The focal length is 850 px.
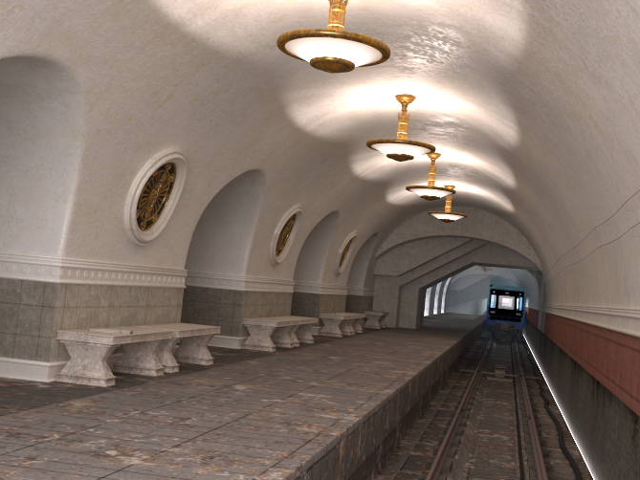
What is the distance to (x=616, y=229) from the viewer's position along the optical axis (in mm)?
8670

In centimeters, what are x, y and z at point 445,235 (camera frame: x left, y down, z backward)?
(-393, -13, -2640)

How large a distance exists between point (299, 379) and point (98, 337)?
116 inches

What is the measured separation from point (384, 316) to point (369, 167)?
11.0 meters

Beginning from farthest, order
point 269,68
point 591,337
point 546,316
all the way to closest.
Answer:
1. point 546,316
2. point 591,337
3. point 269,68

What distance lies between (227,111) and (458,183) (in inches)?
447

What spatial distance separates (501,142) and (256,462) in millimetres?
8860

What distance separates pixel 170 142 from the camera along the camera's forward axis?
994 centimetres

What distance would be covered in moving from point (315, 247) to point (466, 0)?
1310 cm

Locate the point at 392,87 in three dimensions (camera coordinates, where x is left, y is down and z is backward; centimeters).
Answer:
(-101, -212, -1171)

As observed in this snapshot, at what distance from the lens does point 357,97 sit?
12.1m

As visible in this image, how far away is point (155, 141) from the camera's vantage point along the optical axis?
9.59m

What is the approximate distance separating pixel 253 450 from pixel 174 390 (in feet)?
9.45

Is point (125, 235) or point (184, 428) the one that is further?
point (125, 235)

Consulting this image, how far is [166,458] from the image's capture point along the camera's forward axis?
216 inches

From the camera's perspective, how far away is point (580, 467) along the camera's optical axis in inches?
464

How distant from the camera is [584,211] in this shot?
1088 cm

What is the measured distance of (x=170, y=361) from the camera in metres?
10.2

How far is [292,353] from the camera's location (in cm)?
1439

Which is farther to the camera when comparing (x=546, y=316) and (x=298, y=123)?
(x=546, y=316)

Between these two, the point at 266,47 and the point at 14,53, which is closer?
the point at 14,53

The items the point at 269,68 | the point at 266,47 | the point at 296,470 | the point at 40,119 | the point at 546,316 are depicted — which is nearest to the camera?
the point at 296,470

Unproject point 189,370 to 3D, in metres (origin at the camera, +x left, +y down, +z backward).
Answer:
(1.59, 1.60, -10.55)
